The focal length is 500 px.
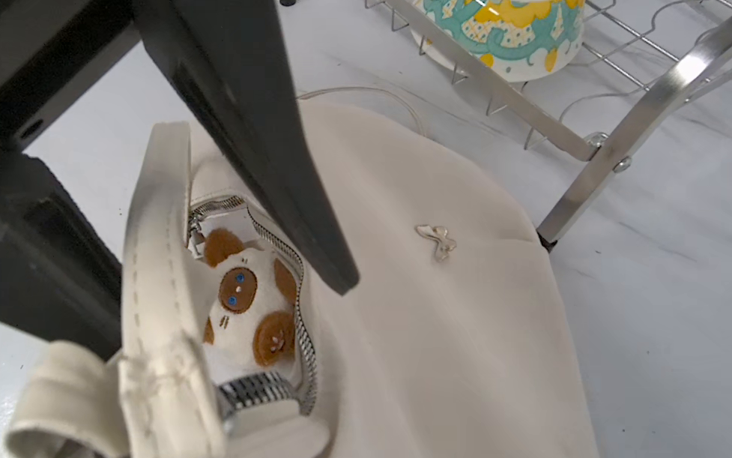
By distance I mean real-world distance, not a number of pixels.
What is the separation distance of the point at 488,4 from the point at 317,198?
309mm

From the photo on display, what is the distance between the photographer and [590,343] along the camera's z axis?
1.187 ft

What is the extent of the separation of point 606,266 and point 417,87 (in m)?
0.19

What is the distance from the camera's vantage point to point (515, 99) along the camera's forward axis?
34.7 centimetres

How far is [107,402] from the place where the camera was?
0.07 metres

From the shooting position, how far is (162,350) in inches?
2.94

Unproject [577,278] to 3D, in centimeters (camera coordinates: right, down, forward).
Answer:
(13.2, 3.2, 38.5)

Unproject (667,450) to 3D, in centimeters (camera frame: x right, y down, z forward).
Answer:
(16.0, 11.7, 33.6)

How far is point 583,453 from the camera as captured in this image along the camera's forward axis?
0.29 metres

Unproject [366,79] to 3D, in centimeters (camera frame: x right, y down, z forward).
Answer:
(-0.5, -12.0, 45.6)

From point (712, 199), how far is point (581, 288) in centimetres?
12.5

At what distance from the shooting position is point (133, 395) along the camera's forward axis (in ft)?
0.23

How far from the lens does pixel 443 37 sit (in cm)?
38.0

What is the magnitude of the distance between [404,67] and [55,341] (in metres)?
0.42

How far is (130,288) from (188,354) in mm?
16

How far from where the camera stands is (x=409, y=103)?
44.7cm

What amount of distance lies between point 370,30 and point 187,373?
0.46 m

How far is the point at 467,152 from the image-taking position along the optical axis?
0.43 metres
